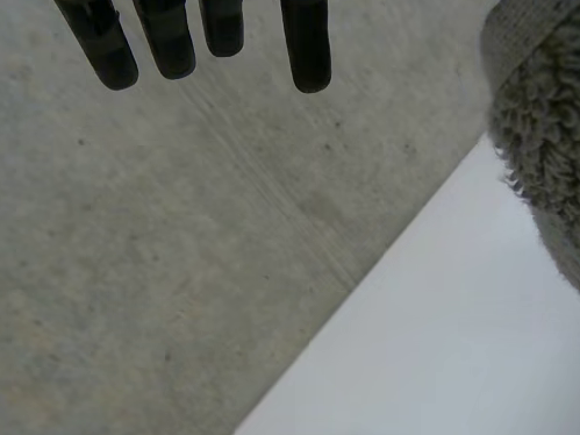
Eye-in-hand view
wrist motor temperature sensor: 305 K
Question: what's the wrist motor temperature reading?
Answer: the wrist motor temperature reads 305 K.

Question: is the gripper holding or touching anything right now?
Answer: no, nothing

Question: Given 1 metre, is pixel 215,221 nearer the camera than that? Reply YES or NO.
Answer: YES

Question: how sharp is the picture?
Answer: it's a bit soft and grainy overall.

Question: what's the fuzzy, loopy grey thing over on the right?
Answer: a terry cloth towel

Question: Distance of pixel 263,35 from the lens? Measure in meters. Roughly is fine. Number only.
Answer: 0.58

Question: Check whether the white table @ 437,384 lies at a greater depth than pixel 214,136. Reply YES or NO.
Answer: NO

